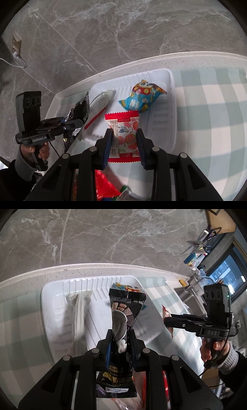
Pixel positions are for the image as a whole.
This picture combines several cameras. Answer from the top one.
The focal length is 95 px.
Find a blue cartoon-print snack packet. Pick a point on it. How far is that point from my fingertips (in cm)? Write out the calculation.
Where the fingertips would meet: at (125, 132), depth ≈ 12.9 cm
Blue cartoon-print snack packet: at (141, 97), depth ≈ 18.8 cm
Forward = object depth - fingertip depth = 18.8 - 12.9 = 5.9 cm
Right of the fingertips ≈ 3.4 cm
Down from the fingertips ≈ -5.4 cm
Total distance = √(forward² + right² + down²) = √(5.9² + 3.4² + (-5.4)²) = 8.7 cm
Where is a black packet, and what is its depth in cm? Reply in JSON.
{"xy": [80, 108], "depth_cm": 17.3}
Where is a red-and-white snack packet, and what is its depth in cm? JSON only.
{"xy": [125, 133], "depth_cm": 12.2}
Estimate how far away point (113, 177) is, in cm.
17.5
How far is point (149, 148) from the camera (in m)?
0.079
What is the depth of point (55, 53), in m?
0.235
